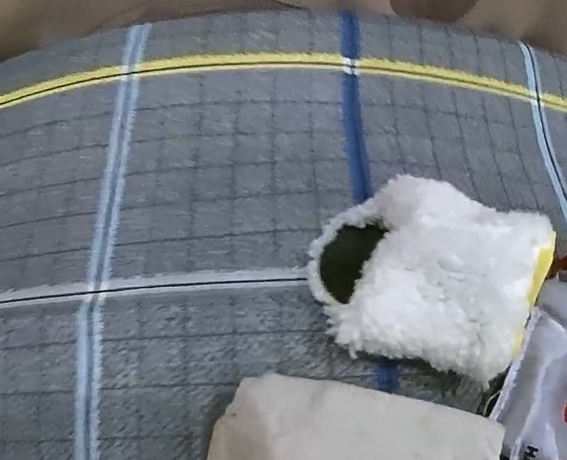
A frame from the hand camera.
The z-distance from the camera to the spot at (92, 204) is 17 cm.
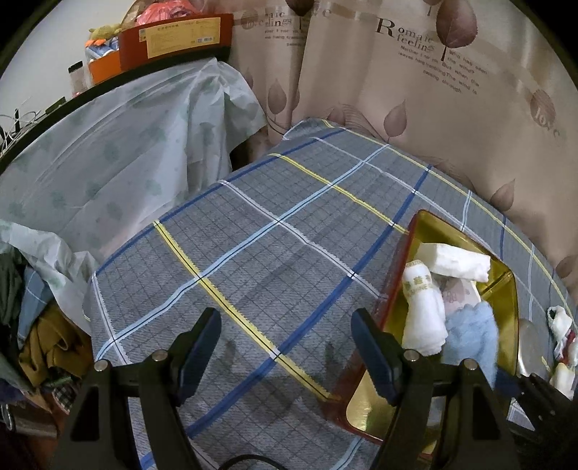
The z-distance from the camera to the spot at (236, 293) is 20 cm.
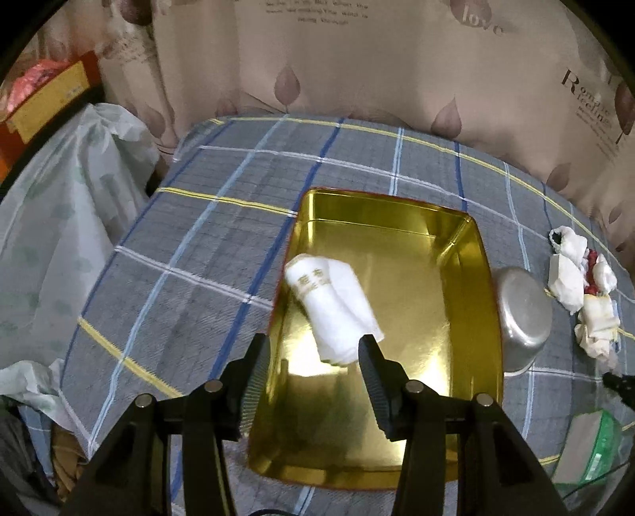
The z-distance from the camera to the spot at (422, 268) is 23 cm.
